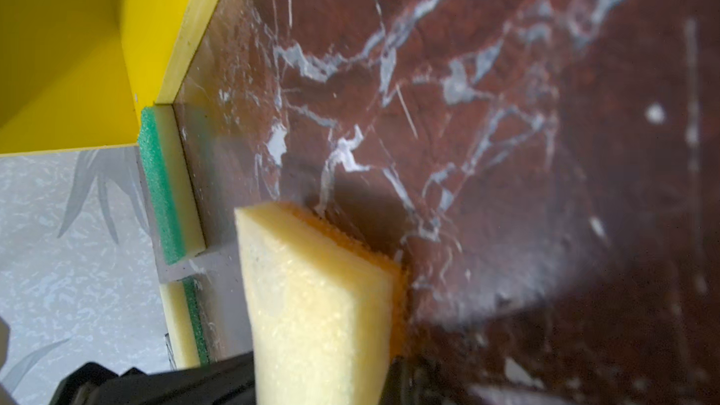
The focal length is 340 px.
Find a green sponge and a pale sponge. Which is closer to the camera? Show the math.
Green sponge: pixel (160, 144), depth ≈ 26.9 cm
Pale sponge: pixel (322, 289), depth ≈ 8.9 cm
Depths: 8.9 < 26.9
Answer: pale sponge
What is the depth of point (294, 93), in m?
0.126
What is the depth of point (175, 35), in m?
0.195
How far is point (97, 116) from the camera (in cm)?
34.0
